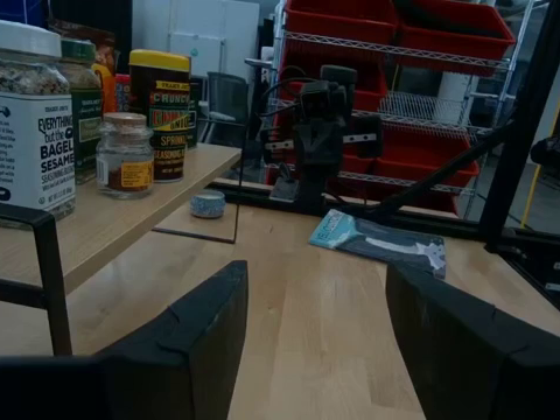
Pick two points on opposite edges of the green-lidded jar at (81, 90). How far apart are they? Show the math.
Physical size ~ 10.7 cm
Edges: (74, 40), (95, 175)
Size in pixels = sqrt((95 - 74)**2 + (175 - 40)**2) = 137 px
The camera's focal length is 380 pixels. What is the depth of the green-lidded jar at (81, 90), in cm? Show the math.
Distance = focal length * physical size / size in pixels = 380 * 10.7 / 137 = 29.7 cm
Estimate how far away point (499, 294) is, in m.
0.54
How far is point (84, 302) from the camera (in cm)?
39.1
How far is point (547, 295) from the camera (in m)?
0.55
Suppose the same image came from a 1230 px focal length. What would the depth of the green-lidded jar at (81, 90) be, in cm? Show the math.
Distance = focal length * physical size / size in pixels = 1230 * 10.7 / 137 = 96.1 cm
